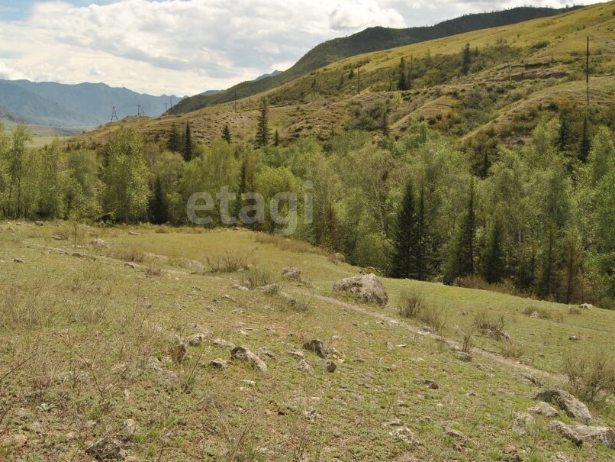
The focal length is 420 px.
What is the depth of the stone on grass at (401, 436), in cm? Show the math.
Edge pixels: (392, 430), (417, 443)
Real size ≈ 39.0 cm
Apparent size = √((417 - 392)² + (443 - 430)²) = 28 px
Distance from the camera = focal length · real size / apparent size = 420 · 39.0 / 28 = 585.0 cm
